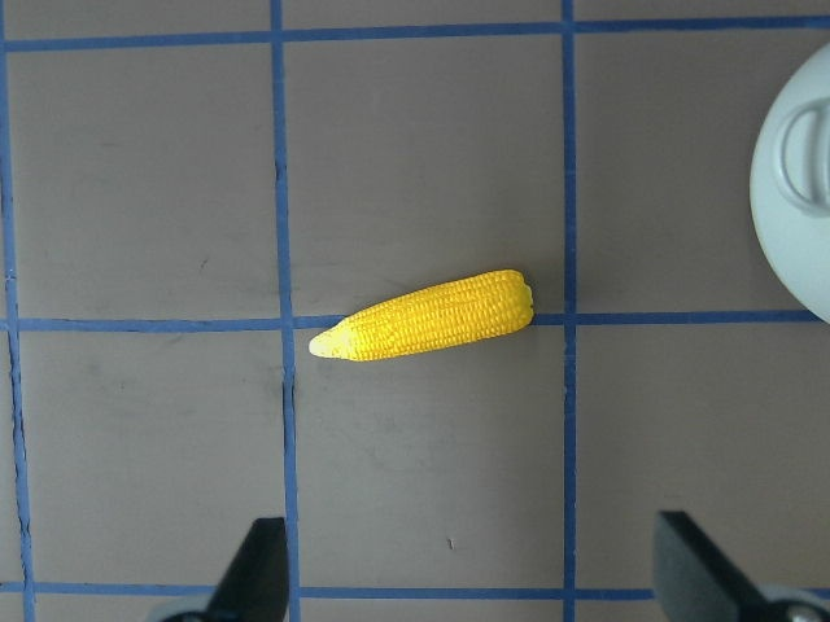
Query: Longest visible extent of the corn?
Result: around 7.3 inches
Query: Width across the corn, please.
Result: around 1.8 inches
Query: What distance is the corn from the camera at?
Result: around 18.2 inches
